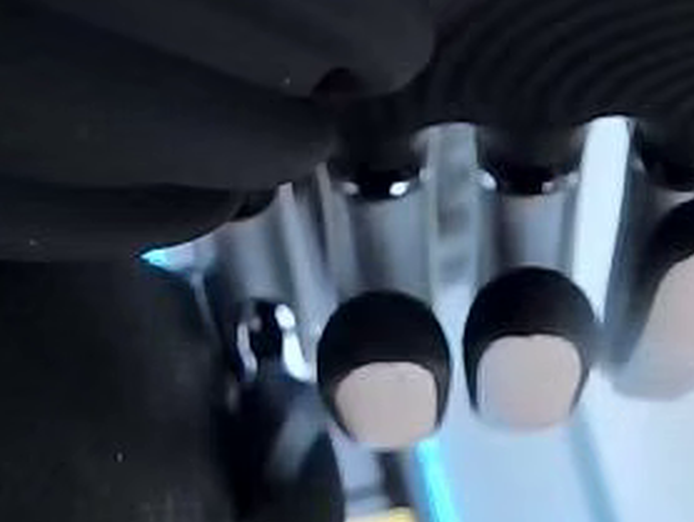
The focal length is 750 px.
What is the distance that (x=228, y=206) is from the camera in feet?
0.257

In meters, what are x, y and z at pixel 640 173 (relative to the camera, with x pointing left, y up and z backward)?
(-0.038, 0.011, -0.100)

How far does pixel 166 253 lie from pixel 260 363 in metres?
0.020

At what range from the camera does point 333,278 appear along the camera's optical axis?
0.390 feet

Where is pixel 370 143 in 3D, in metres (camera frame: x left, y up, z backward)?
(-0.003, 0.014, -0.102)

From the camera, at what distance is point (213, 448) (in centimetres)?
9.0

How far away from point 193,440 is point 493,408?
56 millimetres

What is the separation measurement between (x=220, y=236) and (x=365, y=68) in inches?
2.18

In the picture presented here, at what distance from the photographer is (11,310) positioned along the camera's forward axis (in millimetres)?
69

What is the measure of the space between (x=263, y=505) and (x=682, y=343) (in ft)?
0.209

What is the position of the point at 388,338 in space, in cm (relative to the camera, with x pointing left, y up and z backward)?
(-0.6, -1.2, -11.3)

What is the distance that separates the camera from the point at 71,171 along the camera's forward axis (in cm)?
6.1

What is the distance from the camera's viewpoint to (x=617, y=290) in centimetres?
11.0

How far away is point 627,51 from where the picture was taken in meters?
0.080

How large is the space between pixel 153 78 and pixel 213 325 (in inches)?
1.84

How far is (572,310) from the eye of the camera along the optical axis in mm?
114

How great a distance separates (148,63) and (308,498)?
57 mm

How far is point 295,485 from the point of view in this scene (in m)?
0.094
